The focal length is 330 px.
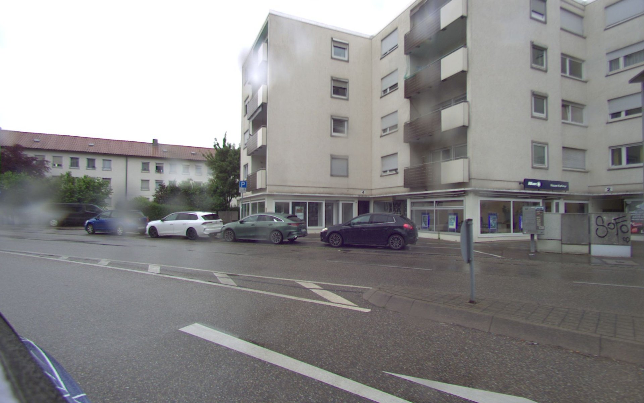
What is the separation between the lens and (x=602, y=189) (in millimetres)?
20163

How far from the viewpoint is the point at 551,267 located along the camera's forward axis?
1234 centimetres

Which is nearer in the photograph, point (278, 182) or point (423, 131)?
point (423, 131)

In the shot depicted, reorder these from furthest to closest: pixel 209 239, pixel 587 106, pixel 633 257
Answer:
pixel 587 106 > pixel 209 239 > pixel 633 257

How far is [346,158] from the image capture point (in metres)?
24.2

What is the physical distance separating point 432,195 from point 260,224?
991cm

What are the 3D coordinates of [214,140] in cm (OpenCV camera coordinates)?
(-1108, -620, 3601)

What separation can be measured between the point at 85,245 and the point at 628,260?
19.4 metres

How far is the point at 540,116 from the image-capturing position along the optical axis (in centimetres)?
1888

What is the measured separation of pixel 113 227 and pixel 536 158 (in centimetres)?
2486

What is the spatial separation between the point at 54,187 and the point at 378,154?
29.1 meters

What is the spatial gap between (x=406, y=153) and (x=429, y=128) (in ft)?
8.64

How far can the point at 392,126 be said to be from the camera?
23451mm

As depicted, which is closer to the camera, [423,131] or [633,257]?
[633,257]

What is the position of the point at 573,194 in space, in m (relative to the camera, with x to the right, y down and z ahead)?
(15.32, -0.32, 19.97)

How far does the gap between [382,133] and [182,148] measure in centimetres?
4199

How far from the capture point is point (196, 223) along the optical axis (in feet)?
57.2

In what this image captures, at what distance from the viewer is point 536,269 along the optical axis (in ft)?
40.8

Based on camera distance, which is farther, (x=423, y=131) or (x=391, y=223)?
(x=423, y=131)

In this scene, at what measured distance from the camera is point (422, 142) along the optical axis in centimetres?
2144

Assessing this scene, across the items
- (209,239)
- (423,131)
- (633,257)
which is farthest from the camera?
(423,131)

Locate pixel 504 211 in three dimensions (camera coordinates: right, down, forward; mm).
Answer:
(13590, 786, 24283)

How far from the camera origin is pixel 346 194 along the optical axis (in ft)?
79.1
